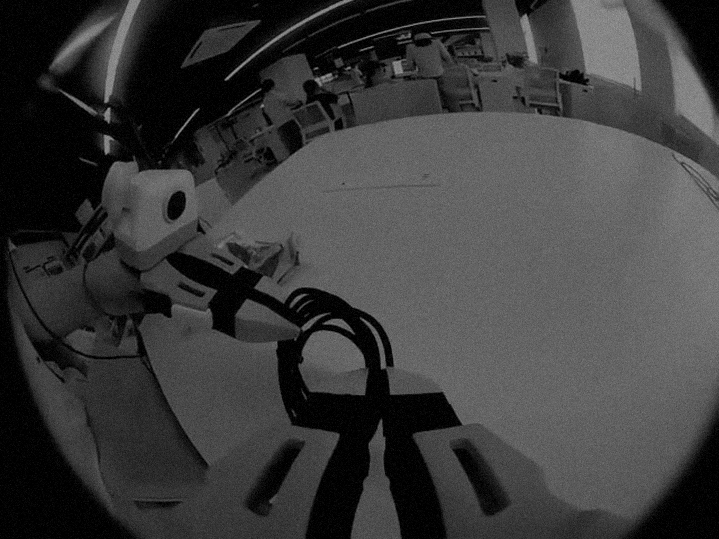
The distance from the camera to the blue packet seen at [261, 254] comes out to three hundred seventy-eight millimetres.
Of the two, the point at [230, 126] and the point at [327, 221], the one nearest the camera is the point at [327, 221].
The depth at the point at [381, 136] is seven hundred thirty-eight millimetres.
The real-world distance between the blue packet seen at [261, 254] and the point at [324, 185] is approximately two hundred sixty-nine millimetres.
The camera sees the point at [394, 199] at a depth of four hundred eighteen millimetres.
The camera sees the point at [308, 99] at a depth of two thousand four hundred ninety-seven millimetres.
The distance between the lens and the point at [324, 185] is five hundred sixty-six millimetres.
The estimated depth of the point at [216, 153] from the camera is four thousand two hundred twenty-nine millimetres.
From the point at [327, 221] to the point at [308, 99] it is three thousand twenty-one millimetres.
